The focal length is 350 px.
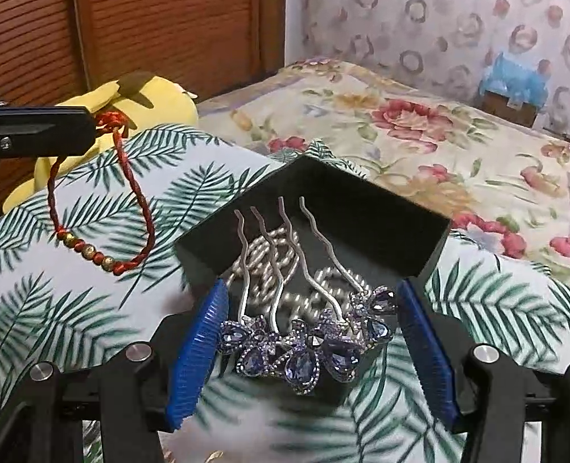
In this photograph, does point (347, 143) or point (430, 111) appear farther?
point (430, 111)

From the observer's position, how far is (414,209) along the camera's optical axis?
22.2cm

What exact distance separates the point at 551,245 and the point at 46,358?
869mm

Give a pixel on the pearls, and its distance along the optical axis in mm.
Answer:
(263, 264), 249 mm

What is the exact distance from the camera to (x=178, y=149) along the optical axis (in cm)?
39.1

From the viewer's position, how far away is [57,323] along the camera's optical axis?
0.728 ft

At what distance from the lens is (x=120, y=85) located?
63.2 cm

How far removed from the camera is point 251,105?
3.278ft

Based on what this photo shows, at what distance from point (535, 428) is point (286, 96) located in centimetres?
109.9

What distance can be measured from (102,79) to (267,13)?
769 mm

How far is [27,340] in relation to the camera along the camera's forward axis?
0.21m

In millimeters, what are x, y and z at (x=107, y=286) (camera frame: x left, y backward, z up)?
(140, -249, -46)

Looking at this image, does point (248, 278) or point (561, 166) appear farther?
point (561, 166)

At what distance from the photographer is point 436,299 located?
0.23 m

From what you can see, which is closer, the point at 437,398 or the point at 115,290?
the point at 437,398

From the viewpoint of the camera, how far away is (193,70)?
1045 mm

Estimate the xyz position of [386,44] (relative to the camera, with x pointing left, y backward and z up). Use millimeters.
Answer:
(-589, -1790, 1099)

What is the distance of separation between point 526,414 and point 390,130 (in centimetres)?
103.8
